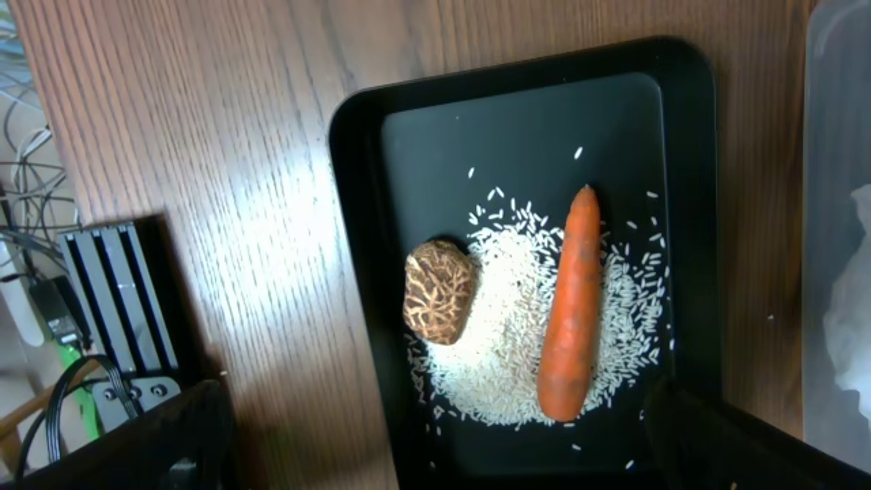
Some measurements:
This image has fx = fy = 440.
(1) What's the remaining forward stroke to the black tray at [618, 101]?
Solution: 177 mm
(2) how far ahead along the gripper direction is the carrot at [569, 339]
Solution: 129 mm
(3) Should the TCP slide left or right to align with the black tray at [618, 101]?
Solution: right
(4) left/right distance from the fingertips to the carrot at [569, 339]
Solution: 74 mm to the right
